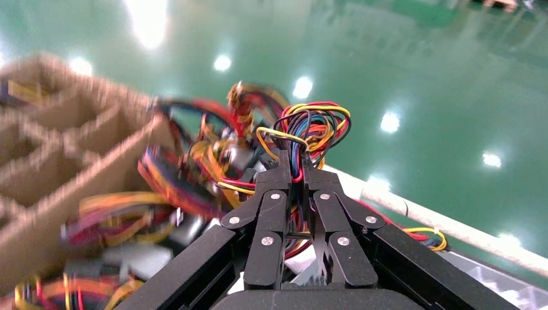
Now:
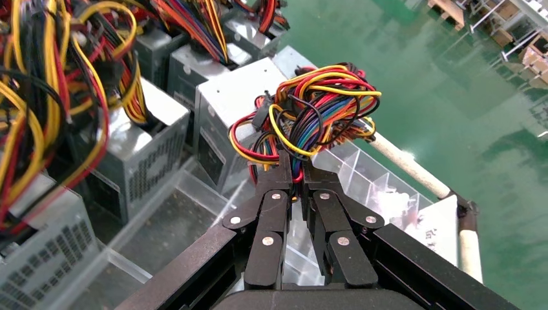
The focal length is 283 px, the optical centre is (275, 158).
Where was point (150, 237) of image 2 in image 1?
out of view
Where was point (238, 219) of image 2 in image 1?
on the gripper
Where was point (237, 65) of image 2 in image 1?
hidden
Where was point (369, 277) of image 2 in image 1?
on the gripper
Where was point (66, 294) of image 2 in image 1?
out of view
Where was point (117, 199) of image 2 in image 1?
out of view
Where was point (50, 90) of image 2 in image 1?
moved
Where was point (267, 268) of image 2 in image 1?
on the gripper
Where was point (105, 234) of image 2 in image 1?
out of view
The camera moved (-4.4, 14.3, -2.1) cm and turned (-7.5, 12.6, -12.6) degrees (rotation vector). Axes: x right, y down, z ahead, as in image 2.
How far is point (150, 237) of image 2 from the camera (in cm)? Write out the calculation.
Same point in image 1: out of view, so can't triangulate
Depth by eye ≈ 35.1 cm
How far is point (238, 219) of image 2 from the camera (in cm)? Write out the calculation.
Same point in image 1: it moves with the camera, so can't triangulate
Depth by eye ≈ 10.3 cm
